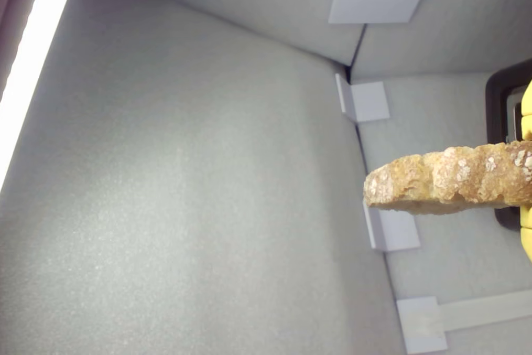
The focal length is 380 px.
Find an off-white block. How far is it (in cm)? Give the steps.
Position in the image: (371, 1)
Opposite edges: (333, 1), (418, 1)
Apparent size = 418 - 333 = 85 px
Actual size ≈ 13.5 cm
Depth = focal length × actual size / apparent size = 380 × 13.5 / 85 = 60.4 cm
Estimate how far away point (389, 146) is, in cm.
73.6
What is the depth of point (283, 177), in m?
0.571
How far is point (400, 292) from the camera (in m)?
0.637
